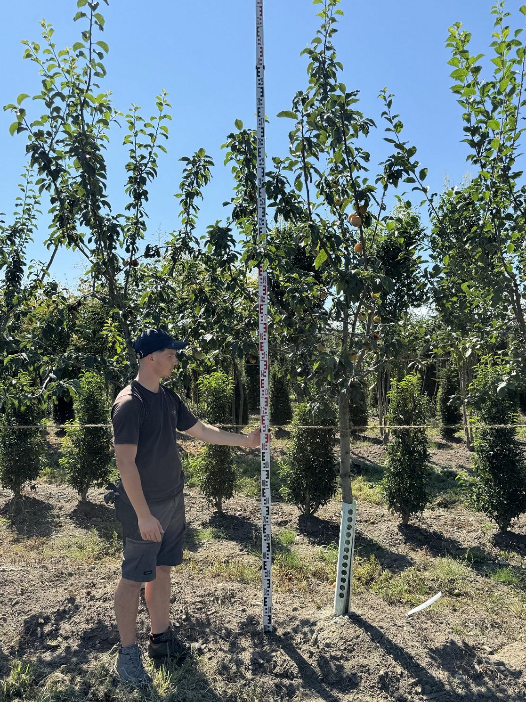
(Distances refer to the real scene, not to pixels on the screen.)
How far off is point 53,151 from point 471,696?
13.2 feet

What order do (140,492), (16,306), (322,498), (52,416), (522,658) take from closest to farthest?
(140,492) < (522,658) < (16,306) < (322,498) < (52,416)

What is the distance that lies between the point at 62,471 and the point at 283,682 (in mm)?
6817

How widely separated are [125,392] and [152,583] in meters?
1.09

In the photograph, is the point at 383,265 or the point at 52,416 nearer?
the point at 383,265

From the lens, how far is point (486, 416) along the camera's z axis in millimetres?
5629

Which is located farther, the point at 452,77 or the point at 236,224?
the point at 236,224

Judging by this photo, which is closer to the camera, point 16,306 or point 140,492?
point 140,492

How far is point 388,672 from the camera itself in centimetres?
278

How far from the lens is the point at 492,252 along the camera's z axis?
340 centimetres

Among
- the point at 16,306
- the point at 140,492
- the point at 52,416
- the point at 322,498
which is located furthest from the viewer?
the point at 52,416

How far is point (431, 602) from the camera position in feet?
12.0

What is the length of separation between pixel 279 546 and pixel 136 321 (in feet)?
8.81

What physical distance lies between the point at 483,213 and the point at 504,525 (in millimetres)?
3741

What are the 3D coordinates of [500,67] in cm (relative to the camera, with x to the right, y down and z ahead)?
(135, -160, 298)

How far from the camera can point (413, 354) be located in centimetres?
564

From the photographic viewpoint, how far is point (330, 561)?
4.78m

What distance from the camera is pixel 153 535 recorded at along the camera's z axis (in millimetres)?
2481

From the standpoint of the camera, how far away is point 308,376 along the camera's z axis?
3.39 metres

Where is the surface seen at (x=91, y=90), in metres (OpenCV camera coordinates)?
(-1.19, -1.80, 3.66)

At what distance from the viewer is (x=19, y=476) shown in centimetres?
666

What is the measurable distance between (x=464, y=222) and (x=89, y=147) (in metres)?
2.50

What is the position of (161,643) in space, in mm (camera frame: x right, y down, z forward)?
(-550, 1590, 2865)
